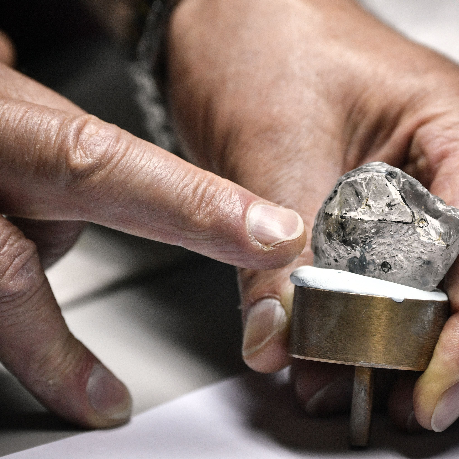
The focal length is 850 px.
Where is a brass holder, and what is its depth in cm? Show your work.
Pixel: (364, 339)
Edge pixels: (291, 330), (434, 346)
Size in the image = √((434 - 291)² + (346 - 330)²) = 144 px
True size ≈ 3.4 cm
Depth = focal length · true size / size in the image = 850 · 3.4 / 144 = 20.1 cm
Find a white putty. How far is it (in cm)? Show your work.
Pixel: (359, 284)
Edge pixels: (291, 274), (447, 299)
Size in the image = √((447 - 291)² + (299 - 274)²) = 158 px
True size ≈ 3.7 cm
Depth = focal length · true size / size in the image = 850 · 3.7 / 158 = 19.9 cm
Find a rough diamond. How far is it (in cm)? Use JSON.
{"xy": [387, 228], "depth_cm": 19.9}
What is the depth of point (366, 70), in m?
0.27
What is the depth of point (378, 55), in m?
0.28
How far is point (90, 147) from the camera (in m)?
0.21
